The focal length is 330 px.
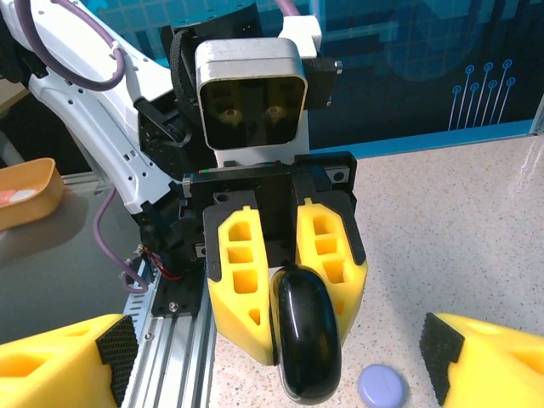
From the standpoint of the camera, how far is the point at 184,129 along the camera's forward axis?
0.269 metres

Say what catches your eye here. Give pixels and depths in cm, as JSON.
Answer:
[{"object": "purple case", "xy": [382, 387], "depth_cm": 35.6}]

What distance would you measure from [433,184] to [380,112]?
0.214m

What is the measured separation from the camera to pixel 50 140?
1.591 meters

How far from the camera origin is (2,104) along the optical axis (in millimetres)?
1429

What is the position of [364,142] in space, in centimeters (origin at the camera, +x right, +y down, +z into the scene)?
(21.3, -15.3, 78.1)

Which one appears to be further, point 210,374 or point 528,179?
point 528,179

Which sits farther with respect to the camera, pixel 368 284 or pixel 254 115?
pixel 368 284

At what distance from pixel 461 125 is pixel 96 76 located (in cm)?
75.7

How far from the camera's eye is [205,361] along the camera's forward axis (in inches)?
16.76

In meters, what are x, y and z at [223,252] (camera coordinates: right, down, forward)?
(-0.021, 0.019, 0.142)

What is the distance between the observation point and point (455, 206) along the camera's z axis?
1.868 feet

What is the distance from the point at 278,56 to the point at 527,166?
690 millimetres

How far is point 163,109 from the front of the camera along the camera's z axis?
0.287 m

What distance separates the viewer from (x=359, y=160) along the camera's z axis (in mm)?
711

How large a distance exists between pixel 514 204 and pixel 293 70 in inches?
23.21

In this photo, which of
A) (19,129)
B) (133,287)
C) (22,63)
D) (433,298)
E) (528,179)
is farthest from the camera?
(19,129)

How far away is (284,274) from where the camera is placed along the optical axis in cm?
12.0
